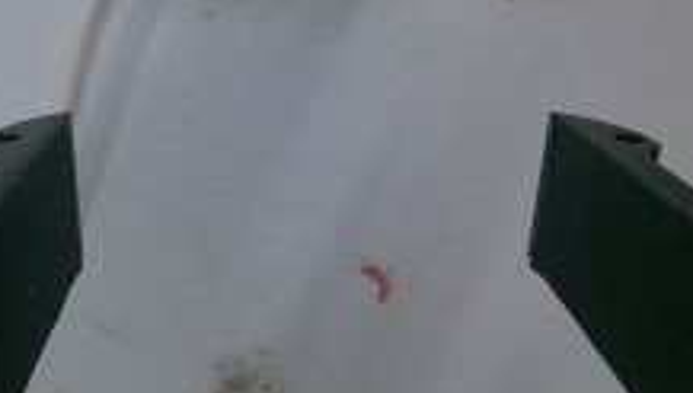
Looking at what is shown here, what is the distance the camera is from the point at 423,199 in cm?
19.8

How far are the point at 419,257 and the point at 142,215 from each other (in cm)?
8.0

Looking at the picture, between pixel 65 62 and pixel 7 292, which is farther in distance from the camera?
pixel 65 62

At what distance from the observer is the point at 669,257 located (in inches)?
3.45

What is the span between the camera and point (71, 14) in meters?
0.21

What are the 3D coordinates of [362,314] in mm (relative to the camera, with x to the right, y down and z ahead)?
(4, 32, 194)

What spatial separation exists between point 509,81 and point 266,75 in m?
0.07

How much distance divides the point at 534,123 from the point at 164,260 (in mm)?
111

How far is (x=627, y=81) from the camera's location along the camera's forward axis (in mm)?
203

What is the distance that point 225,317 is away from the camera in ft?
0.64

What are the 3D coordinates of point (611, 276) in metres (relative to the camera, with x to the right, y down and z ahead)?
(0.035, 0.011, 0.100)

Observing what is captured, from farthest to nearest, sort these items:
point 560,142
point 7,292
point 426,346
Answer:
1. point 426,346
2. point 560,142
3. point 7,292

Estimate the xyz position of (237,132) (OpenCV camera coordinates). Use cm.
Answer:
(-3.2, -1.9, 20.1)

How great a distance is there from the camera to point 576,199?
0.11m

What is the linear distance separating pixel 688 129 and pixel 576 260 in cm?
10.8

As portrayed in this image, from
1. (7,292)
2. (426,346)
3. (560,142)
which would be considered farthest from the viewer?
(426,346)

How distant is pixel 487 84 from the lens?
0.664ft

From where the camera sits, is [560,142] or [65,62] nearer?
[560,142]

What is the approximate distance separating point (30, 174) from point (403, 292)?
4.95 inches

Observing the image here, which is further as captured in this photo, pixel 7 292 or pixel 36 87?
pixel 36 87

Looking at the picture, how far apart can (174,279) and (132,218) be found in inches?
0.85

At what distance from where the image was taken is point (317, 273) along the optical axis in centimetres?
19.6

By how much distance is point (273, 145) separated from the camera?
0.658ft
